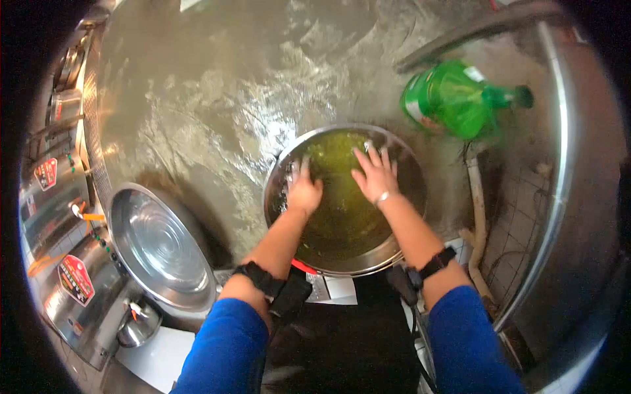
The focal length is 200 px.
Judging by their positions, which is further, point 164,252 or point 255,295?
point 164,252

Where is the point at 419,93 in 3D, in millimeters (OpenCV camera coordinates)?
(255, -311, 444)

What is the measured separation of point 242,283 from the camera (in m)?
0.229

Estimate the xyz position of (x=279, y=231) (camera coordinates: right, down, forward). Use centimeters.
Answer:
(-7.6, 3.9, 32.0)

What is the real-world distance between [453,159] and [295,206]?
68.7 centimetres

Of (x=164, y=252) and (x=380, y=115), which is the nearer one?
(x=380, y=115)

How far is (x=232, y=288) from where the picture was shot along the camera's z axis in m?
0.223

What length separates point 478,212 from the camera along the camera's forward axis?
674mm

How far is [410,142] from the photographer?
69.1 cm

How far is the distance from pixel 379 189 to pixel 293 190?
0.172 metres

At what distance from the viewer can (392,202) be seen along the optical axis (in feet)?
1.210

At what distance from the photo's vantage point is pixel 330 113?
0.627m

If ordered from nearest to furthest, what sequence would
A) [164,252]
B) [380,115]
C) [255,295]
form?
[255,295] → [380,115] → [164,252]

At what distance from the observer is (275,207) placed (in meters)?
0.453

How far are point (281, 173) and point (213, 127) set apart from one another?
16.90 inches

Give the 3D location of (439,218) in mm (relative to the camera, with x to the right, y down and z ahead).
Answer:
(546, 53, 868)

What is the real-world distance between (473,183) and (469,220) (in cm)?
21.9

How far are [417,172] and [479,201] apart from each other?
1.698 feet

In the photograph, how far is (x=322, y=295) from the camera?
0.963 m

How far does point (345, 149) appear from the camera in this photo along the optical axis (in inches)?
19.39

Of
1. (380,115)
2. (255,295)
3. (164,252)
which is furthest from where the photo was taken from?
(164,252)

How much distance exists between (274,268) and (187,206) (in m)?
0.735
